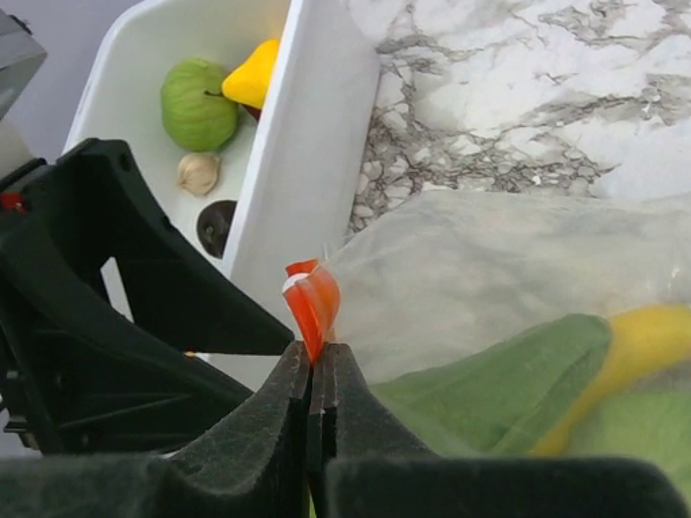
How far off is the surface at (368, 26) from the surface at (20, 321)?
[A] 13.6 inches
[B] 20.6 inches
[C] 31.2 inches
B
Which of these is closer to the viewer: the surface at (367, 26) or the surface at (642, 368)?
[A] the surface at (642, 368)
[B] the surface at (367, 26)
A
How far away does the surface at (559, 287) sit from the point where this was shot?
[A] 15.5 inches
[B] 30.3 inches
A
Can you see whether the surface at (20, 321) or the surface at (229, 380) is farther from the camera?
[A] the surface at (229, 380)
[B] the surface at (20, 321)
A
